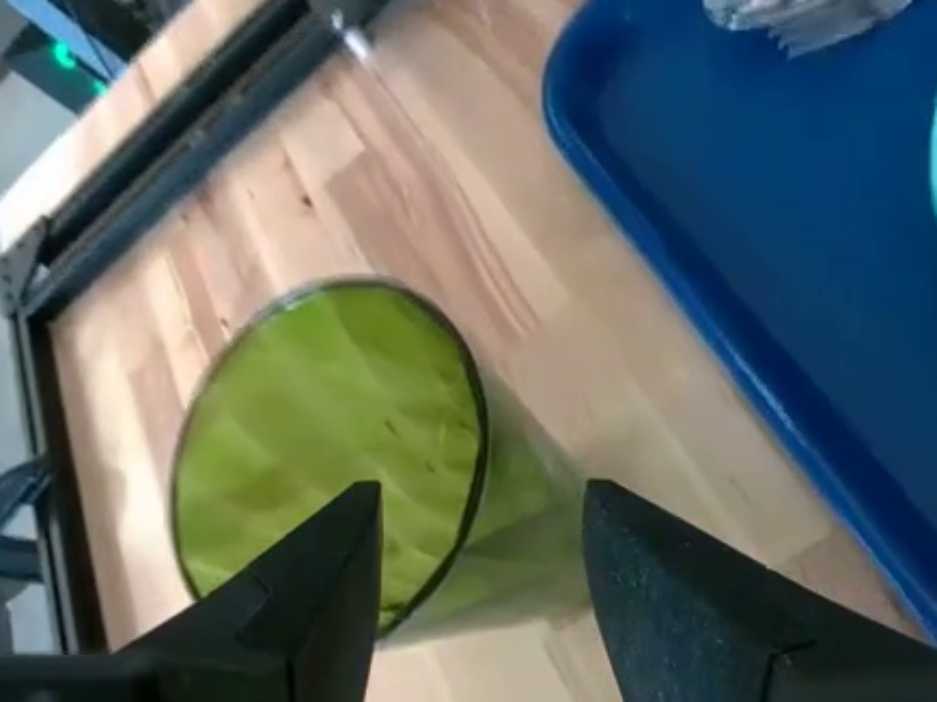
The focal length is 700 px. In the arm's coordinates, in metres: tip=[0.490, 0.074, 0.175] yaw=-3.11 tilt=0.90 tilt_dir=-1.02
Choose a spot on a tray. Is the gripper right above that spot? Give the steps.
Tray: pixel (746, 151)
Going straight down, the gripper lands at: (724, 608)
Error right in the image ≈ 0.040 m
Error up in the image ≈ 0.185 m
Image right, in the arm's axes = (cos(yaw), sin(yaw)) = (cos(-3.11), sin(-3.11)) = (-1.000, -0.032)
Image up, in the arm's axes = (-sin(yaw), cos(yaw)) = (0.032, -1.000)
Move = error right · image right + error up · image up = 0.040 · (-1.000, -0.032) + 0.185 · (0.032, -1.000) = (-0.034, -0.186) m
New position = tip + move = (0.490, 0.074) + (-0.034, -0.186) = (0.456, -0.112) m
Distance to move = √((-0.034)² + (-0.186)²) = 0.189 m
Lined up (within 0.02 m)? 0.189 ≥ 0.02, so no
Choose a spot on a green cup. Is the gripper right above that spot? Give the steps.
Green cup: pixel (347, 397)
Going straight down, the gripper lands at: (724, 608)
Error right in the image ≈ -0.061 m
Error up in the image ≈ 0.046 m
Image right, in the arm's axes = (cos(yaw), sin(yaw)) = (cos(-3.11), sin(-3.11)) = (-1.000, -0.032)
Image up, in the arm's axes = (-sin(yaw), cos(yaw)) = (0.032, -1.000)
Move = error right · image right + error up · image up = -0.061 · (-1.000, -0.032) + 0.046 · (0.032, -1.000) = (0.062, -0.044) m
New position = tip + move = (0.490, 0.074) + (0.062, -0.044) = (0.552, 0.030) m
Distance to move = √(0.062² + (-0.044)²) = 0.076 m
Lined up (within 0.02 m)? 0.076 ≥ 0.02, so no
